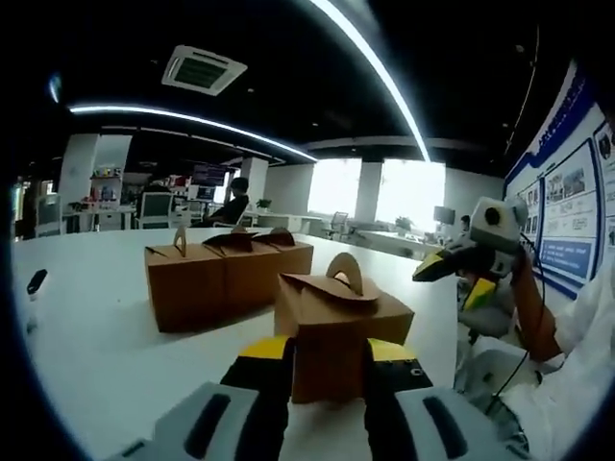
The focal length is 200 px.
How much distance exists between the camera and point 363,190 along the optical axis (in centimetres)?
483.9

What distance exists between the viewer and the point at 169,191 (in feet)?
6.592

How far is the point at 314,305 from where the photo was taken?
131 millimetres

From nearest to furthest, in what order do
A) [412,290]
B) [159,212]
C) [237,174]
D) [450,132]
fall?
[412,290]
[159,212]
[450,132]
[237,174]

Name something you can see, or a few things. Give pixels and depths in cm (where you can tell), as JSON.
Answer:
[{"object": "white table", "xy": [96, 336]}, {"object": "brown paper box", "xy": [336, 322], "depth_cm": 11.7}]

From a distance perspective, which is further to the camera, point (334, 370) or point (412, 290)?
point (412, 290)

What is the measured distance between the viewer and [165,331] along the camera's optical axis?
0.550 ft

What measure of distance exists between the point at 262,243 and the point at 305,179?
218.30 inches

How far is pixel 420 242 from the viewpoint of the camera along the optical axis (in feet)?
7.206

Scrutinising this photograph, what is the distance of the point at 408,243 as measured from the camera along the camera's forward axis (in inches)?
88.80

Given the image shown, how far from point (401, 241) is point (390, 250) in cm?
29.5

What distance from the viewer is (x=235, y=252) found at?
254 mm

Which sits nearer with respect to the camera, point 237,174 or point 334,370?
point 334,370

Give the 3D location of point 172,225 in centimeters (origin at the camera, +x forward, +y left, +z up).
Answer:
(214.9, 197.9, 28.0)

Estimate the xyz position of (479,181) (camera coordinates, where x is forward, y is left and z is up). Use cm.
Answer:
(330.2, -350.1, 144.5)

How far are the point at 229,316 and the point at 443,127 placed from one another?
390.6 cm

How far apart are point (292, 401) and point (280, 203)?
6113 mm

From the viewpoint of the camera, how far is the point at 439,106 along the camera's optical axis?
2045mm
